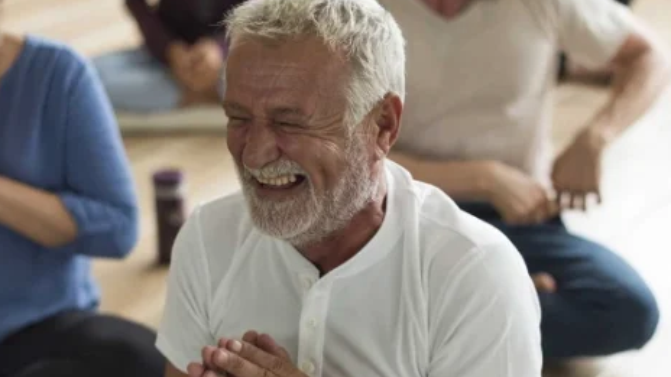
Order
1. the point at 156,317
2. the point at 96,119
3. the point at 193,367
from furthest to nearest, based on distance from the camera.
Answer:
the point at 156,317 > the point at 96,119 > the point at 193,367

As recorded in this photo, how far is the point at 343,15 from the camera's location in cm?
170

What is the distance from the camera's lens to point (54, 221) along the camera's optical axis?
8.27 feet

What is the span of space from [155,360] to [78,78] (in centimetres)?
51

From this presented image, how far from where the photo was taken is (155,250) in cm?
356

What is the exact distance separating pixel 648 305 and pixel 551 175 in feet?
1.07

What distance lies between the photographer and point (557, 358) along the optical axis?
9.76 ft

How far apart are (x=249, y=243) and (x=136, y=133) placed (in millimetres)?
2546

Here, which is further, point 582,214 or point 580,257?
point 582,214

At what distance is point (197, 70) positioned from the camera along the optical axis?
431 centimetres

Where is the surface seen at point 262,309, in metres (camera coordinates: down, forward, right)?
(0.15, 1.87, -0.09)

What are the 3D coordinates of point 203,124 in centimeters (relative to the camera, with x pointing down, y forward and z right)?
(-19, 436, -39)

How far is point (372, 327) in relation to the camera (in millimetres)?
1812

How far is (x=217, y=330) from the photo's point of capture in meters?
1.90

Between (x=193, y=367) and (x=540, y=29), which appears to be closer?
(x=193, y=367)

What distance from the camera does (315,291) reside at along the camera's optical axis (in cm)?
182

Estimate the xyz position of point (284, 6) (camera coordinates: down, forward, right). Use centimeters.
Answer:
(-21, 172, -6)

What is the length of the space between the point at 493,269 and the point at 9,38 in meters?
1.23

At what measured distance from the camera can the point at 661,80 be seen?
115 inches

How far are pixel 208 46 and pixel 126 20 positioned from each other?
3.69ft

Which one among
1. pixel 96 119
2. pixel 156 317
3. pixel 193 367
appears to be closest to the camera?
pixel 193 367

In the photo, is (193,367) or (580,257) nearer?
(193,367)

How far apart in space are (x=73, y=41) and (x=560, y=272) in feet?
8.79
